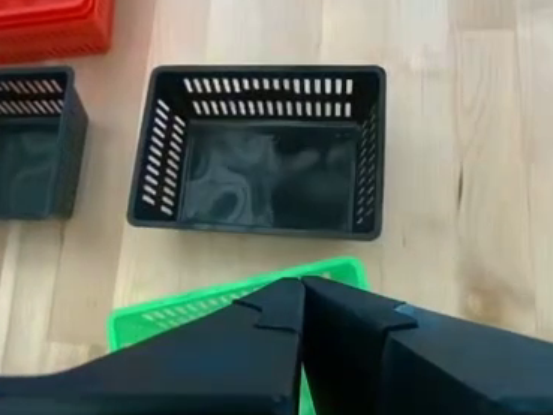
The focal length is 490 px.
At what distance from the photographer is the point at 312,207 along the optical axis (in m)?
0.337

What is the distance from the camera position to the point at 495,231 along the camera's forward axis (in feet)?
0.993

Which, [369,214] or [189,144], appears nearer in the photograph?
[369,214]

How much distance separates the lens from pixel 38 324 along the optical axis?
32.5 cm

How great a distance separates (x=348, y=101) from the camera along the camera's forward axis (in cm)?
32.6

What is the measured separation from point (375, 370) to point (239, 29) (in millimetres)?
342

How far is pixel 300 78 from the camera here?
31.4cm

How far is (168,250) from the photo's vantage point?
0.337 metres

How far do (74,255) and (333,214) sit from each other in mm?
186

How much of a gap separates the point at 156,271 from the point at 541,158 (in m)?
0.261

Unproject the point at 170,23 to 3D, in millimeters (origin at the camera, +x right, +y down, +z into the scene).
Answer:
(-83, -143, 377)

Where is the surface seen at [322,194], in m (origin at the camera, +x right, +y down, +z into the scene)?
(0.032, -0.009, 0.339)

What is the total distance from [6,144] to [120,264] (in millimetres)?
158

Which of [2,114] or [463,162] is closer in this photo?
[463,162]

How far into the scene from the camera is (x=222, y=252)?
1.092 feet

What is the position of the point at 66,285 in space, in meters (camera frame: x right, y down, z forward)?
(-0.148, 0.055, 0.331)

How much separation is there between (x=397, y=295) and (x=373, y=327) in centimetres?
24.3

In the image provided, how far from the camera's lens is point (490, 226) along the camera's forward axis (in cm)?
30.4

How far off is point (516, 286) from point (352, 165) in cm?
12.7

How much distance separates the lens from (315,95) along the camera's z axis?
1.074ft

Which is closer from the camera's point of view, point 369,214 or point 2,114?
point 369,214
